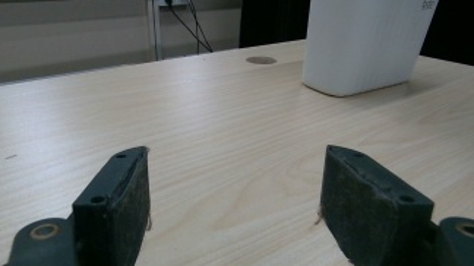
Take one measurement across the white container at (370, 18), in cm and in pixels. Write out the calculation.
Actual span ~ 14.0 cm
Edges: (307, 36), (421, 41)
Span in the image = sqrt((421 - 307)**2 + (41 - 36)**2) = 114 px
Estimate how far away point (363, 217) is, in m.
0.079
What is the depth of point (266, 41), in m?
1.475
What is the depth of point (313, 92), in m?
0.381
